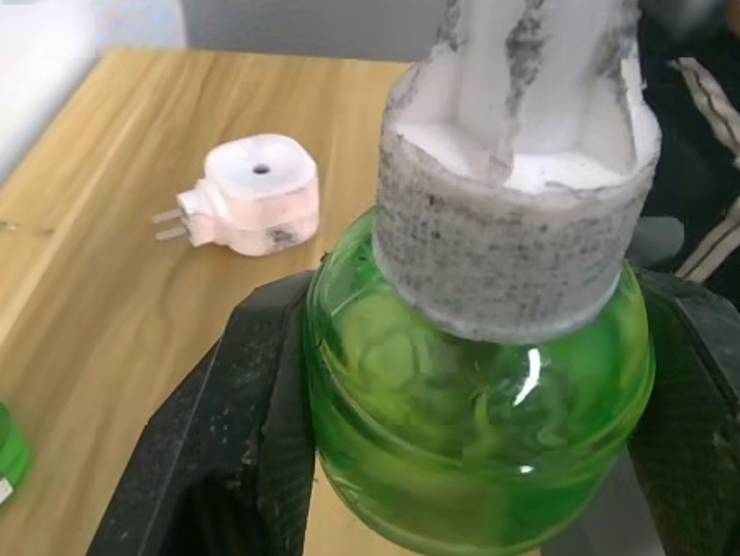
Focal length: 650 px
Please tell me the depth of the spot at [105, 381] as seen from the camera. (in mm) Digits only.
292
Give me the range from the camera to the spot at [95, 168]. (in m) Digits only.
0.402
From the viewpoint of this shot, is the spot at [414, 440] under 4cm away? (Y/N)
N
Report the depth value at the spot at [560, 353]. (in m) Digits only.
0.064
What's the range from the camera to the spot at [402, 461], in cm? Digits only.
6.8
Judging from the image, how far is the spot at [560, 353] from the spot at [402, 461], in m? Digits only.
0.020
